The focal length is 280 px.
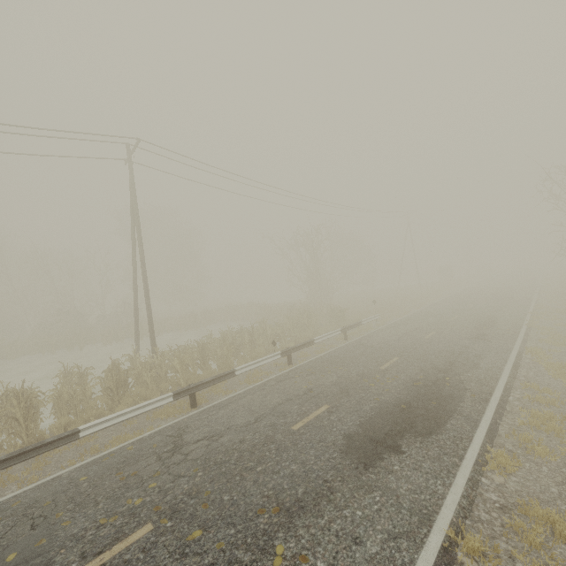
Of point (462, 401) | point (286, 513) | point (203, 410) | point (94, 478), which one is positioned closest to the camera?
point (286, 513)

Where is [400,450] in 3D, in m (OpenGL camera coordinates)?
(2.53, -3.62, -6.11)

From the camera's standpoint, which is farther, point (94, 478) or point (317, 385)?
point (317, 385)

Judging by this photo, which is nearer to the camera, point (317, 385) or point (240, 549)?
point (240, 549)

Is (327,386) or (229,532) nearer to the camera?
(229,532)

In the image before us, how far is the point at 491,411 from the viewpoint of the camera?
735 cm

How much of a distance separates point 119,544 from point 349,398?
6.31 meters

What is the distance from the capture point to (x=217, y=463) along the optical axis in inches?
247

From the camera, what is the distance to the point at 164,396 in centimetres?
892

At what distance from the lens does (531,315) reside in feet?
58.2

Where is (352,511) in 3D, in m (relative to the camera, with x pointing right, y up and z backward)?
(1.15, -3.80, -4.70)

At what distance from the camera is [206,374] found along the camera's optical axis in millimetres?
13188

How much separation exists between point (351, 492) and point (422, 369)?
666 centimetres

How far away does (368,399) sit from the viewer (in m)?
8.54

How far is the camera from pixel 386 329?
18.0m

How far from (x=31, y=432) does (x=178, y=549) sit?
744 cm

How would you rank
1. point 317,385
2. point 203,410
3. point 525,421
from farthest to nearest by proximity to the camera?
1. point 317,385
2. point 203,410
3. point 525,421

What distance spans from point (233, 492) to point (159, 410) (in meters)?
5.66

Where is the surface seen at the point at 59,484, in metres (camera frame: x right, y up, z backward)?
(-4.98, -4.49, -6.31)

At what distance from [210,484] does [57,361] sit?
23604 millimetres

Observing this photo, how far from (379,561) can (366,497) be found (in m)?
1.07

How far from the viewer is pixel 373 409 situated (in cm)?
788
